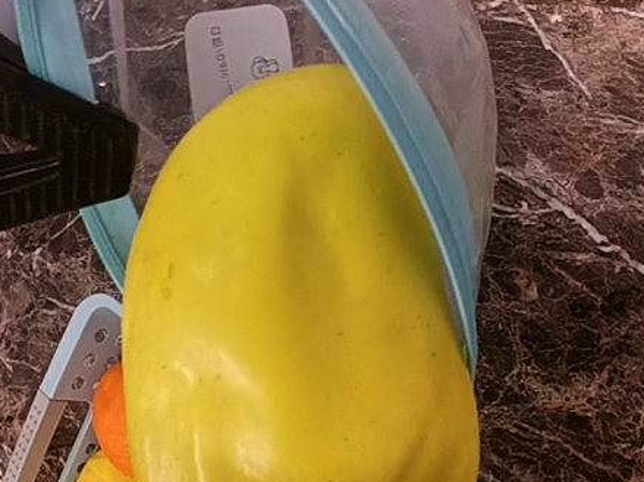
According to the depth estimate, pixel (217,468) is 60 millimetres from the camera.
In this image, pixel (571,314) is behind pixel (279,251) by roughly 166 millimetres.
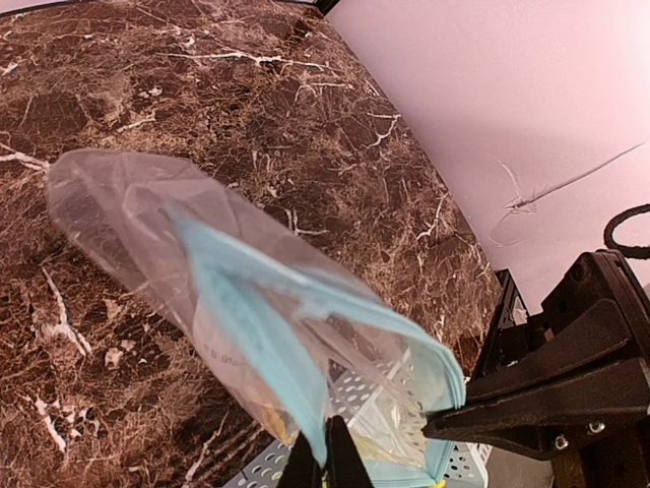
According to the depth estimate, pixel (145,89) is 300 millimetres from the camera.
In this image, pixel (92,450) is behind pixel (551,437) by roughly 72 millimetres.
